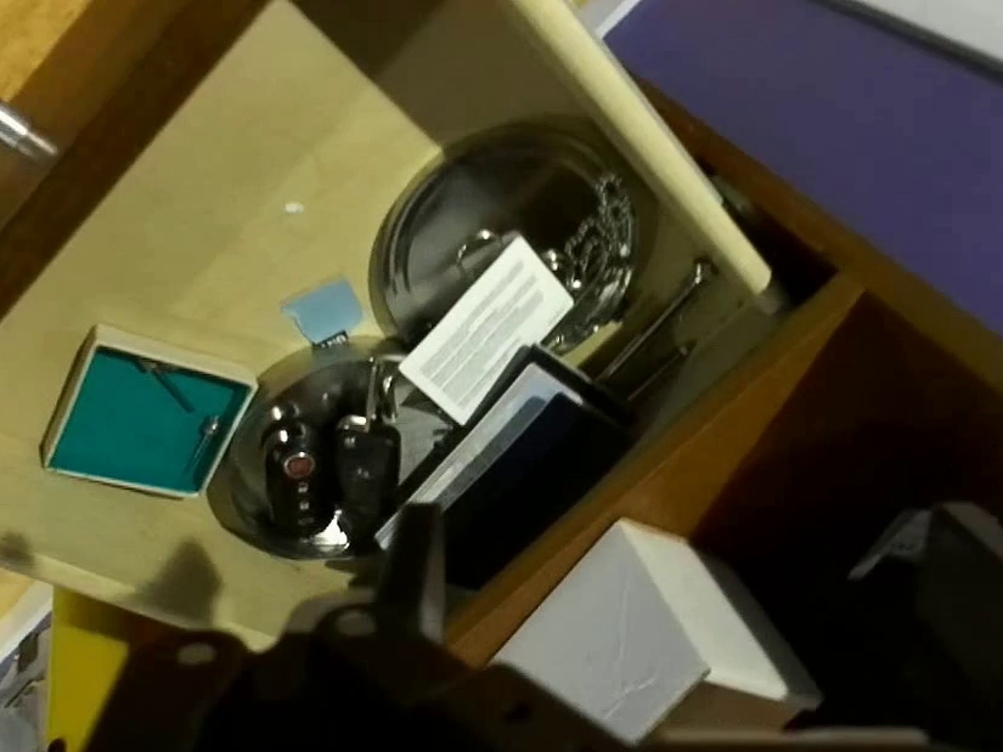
> Let's figure out how wide the small teal-lined box seen at x=129, y=441 is.
~7.4 cm
> What's your best estimate of how long the white card is?
~8.5 cm
> which one closer to camera, the white box seen at x=647, y=639 or the white card?
the white box
